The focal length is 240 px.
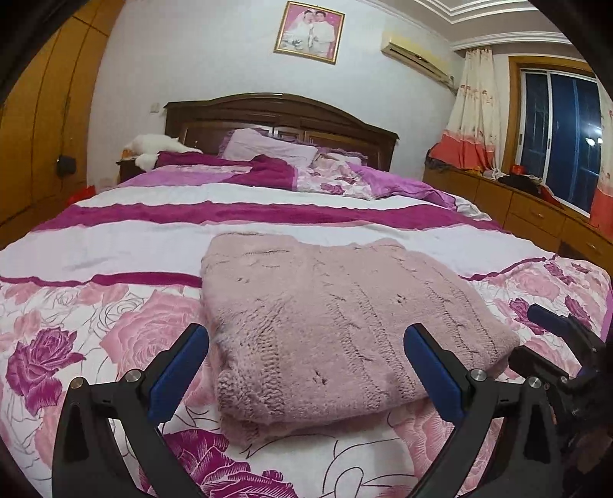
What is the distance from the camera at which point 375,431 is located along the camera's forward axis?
10.3 centimetres

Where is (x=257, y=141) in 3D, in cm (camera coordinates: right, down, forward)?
(-37.4, -87.7, 160.7)

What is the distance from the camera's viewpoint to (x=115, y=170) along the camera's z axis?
1.52 metres

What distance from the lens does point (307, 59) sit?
5.015ft

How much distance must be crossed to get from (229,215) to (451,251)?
0.46m

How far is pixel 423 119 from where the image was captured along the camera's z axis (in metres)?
1.97

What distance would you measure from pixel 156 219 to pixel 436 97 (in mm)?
2838

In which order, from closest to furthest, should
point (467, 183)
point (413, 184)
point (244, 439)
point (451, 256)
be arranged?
point (244, 439) → point (451, 256) → point (413, 184) → point (467, 183)

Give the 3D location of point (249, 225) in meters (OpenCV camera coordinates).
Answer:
(-0.098, -0.055, 0.395)

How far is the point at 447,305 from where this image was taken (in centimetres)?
15.7

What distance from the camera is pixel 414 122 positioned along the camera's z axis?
197.7 centimetres

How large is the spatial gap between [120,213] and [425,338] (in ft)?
1.81

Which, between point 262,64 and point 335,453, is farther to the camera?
point 262,64

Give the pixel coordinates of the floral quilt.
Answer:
(95, 329)

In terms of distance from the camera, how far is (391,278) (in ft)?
0.62

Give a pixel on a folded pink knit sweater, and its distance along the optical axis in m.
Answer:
(337,306), 0.139 m

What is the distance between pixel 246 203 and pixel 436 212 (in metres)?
0.54

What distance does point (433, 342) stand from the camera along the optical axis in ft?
0.29

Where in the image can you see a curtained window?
[559,134]

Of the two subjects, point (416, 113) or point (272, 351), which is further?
point (416, 113)
